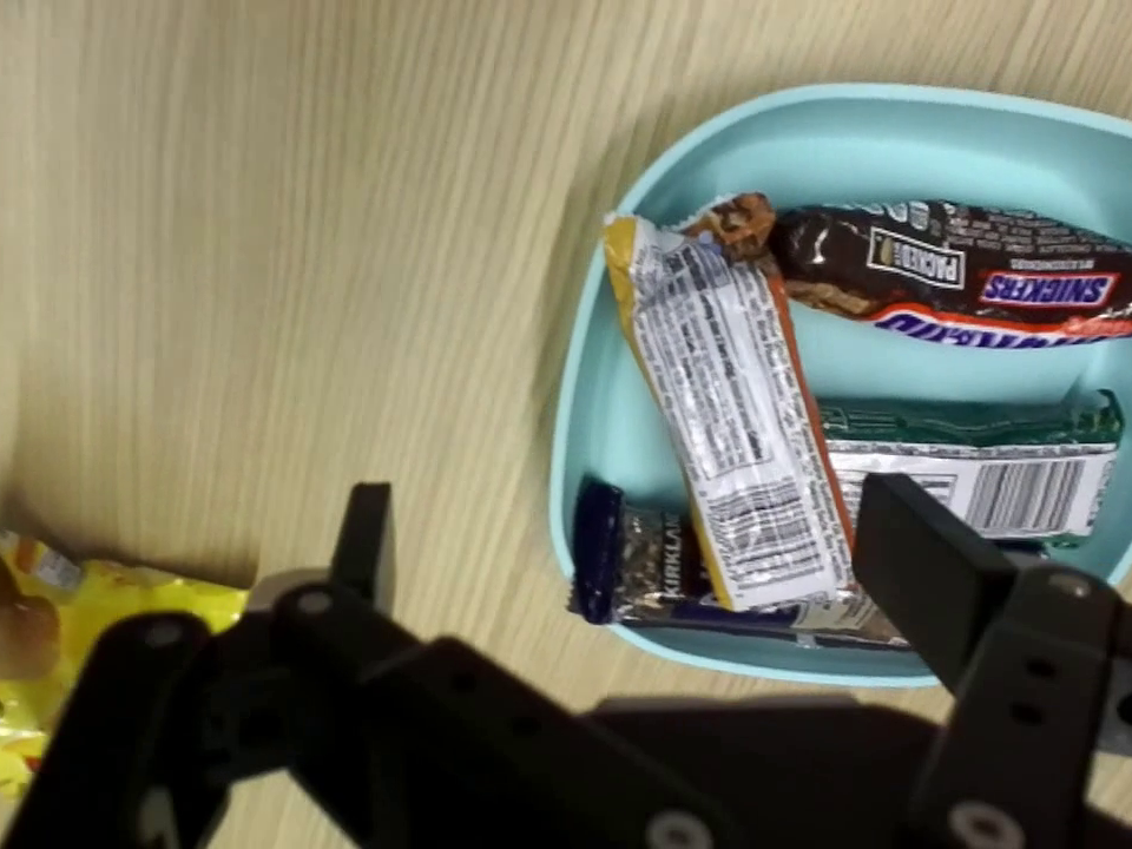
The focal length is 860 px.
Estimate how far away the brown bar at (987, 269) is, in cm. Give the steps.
True span: about 3.9 cm
Opposite edges: (977, 346), (995, 209)
Span in pixels = sqrt((995 - 977)^2 + (346 - 209)^2) = 138 px
Distance from the camera = focal length * true span / span in pixels = 860 * 3.9 / 138 = 24.3 cm
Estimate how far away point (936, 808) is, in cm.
7.2
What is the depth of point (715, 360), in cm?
23.2
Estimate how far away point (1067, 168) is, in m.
0.25
